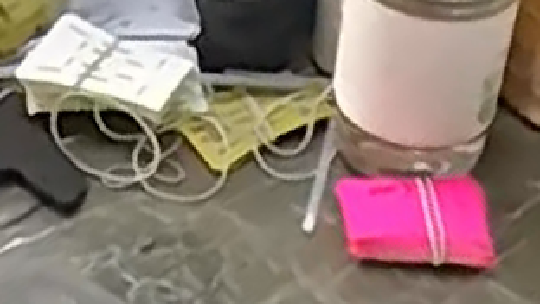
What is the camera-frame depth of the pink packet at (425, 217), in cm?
60.8
